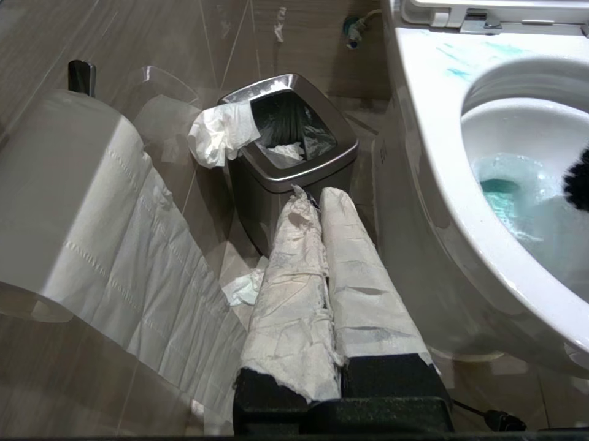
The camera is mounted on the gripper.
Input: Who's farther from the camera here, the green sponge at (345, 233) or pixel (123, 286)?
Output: The camera can't see the green sponge from here.
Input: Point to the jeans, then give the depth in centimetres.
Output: The camera can't see the jeans from here.
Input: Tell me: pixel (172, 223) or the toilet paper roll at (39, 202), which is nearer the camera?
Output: The toilet paper roll at (39, 202) is closer.
